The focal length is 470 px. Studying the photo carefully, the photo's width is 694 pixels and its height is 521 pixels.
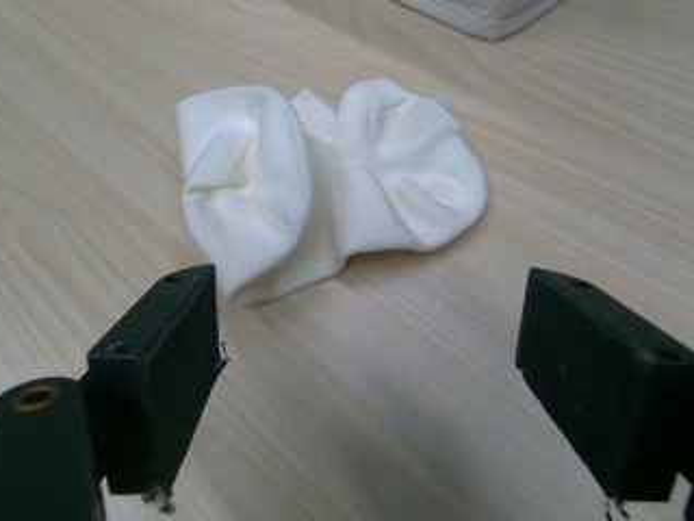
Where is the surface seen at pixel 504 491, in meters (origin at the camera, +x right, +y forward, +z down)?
(0.041, 0.125, 0.060)

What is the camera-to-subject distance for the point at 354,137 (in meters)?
0.175

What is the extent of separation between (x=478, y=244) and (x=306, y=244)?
5.9 cm

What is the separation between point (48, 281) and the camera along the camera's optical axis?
0.162 meters

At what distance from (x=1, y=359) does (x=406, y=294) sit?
13.4 cm

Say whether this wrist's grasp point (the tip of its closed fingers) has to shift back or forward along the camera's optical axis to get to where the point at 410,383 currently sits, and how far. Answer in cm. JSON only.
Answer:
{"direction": "forward", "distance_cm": 2.8}

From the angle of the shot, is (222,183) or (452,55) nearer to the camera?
(222,183)

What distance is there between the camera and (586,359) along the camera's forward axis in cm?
7.9

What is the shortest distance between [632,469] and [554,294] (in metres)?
0.030

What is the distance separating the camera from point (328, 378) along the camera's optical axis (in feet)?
0.465

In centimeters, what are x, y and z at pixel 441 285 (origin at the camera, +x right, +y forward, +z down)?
(3.1, 15.7, 0.8)

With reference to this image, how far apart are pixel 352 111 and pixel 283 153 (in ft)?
0.136

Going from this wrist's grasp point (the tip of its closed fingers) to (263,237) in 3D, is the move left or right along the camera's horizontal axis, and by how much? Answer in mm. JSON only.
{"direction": "left", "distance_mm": 29}

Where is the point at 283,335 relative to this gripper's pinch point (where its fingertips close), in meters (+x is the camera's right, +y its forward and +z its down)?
(-0.023, 0.037, 0.017)

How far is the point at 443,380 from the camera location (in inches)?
5.53

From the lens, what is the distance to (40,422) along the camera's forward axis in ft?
0.187

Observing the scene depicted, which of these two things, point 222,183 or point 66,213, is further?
point 66,213

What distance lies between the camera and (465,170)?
0.564 ft

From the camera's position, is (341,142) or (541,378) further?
(341,142)

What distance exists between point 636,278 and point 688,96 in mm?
97

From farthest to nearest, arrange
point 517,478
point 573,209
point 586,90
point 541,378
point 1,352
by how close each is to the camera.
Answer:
point 586,90 → point 573,209 → point 1,352 → point 517,478 → point 541,378

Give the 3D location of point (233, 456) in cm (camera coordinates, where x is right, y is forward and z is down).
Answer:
(-3.2, 13.1, 5.5)

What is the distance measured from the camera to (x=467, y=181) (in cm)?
17.0

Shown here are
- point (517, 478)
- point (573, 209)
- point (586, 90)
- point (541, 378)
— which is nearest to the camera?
point (541, 378)

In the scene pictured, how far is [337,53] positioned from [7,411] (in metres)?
0.207

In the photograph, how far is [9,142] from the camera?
0.657ft

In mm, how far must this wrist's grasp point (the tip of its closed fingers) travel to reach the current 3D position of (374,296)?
44
